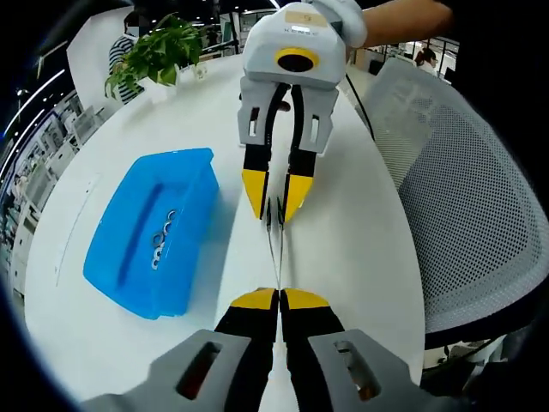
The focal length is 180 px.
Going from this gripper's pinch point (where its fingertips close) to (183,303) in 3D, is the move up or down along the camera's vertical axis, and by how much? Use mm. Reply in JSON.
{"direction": "down", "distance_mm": 25}

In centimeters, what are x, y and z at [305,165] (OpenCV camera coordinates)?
(2.4, -3.5, 15.0)

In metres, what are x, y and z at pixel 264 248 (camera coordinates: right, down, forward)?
(-0.013, 0.039, 0.165)

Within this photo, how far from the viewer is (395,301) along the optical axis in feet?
0.406

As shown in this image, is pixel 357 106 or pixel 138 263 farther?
pixel 357 106

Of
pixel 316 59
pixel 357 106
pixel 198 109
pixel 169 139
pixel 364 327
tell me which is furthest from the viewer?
pixel 198 109

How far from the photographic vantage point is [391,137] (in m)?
0.278

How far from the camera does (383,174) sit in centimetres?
21.5

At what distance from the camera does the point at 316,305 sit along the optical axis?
82 millimetres

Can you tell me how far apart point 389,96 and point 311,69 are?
295 mm

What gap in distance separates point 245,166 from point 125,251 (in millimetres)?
178

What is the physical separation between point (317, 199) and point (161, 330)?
0.213m

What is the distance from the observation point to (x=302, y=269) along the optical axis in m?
0.151

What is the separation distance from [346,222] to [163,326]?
0.212m

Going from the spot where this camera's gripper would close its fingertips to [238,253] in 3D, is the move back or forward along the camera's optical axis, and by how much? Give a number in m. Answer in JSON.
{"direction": "forward", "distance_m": 0.047}

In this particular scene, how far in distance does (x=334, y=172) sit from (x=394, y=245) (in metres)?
0.115

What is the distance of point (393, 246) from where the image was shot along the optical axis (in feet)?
0.512

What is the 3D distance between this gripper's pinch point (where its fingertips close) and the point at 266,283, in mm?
33

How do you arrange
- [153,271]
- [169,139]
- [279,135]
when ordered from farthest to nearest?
1. [169,139]
2. [279,135]
3. [153,271]

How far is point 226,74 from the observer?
0.613 metres

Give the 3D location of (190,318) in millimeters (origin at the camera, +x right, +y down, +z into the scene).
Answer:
(-78, 99, 125)

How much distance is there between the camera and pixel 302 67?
3.59 inches

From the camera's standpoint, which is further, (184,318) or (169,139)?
(169,139)

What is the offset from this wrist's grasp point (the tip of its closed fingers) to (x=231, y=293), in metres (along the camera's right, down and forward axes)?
(-0.044, 0.017, 0.024)

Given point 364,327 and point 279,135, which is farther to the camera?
point 279,135

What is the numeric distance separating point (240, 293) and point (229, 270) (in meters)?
0.024

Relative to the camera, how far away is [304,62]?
3.35 inches
